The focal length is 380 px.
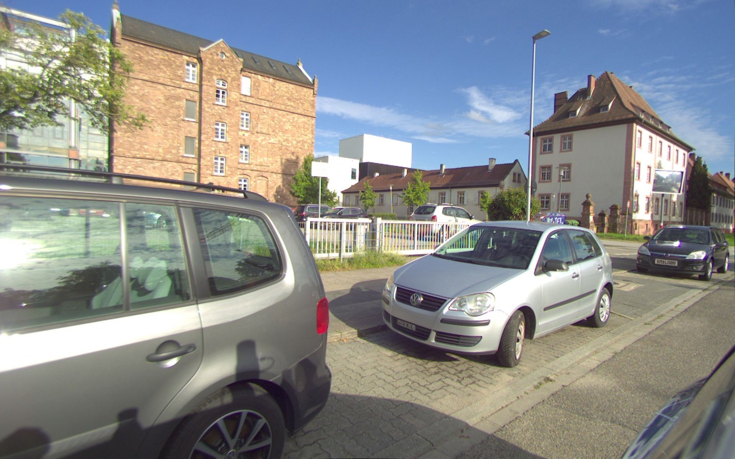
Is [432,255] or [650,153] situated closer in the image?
[432,255]

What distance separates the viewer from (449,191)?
57.2 m

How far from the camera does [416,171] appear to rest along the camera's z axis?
182 ft

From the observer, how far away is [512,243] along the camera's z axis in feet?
21.2

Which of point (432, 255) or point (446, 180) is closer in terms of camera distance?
point (432, 255)

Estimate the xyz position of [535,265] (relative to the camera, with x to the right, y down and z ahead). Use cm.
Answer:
(194, 44, 427)

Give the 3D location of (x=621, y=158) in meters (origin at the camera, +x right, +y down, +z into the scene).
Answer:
(26.84, -6.66, 39.43)

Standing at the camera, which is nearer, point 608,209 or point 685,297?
point 685,297

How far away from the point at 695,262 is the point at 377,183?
63262 mm

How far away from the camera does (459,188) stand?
183 ft

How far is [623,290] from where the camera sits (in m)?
7.85

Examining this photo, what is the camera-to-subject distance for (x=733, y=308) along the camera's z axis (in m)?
6.88

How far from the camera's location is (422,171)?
65793mm

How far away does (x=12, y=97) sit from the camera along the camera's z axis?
5.84m

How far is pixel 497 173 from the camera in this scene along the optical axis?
52.5 m

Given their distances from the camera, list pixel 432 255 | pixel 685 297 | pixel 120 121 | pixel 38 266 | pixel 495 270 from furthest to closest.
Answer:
pixel 685 297
pixel 120 121
pixel 432 255
pixel 495 270
pixel 38 266

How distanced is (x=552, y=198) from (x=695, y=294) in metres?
40.4

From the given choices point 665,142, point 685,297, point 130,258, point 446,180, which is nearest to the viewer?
point 130,258

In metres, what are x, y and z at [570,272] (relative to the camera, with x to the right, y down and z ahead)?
(2.50, 0.55, 4.58)

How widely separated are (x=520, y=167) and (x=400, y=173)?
23.2 m

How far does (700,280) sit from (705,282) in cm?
28

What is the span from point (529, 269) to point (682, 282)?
815cm

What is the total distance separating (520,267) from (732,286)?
9145 mm
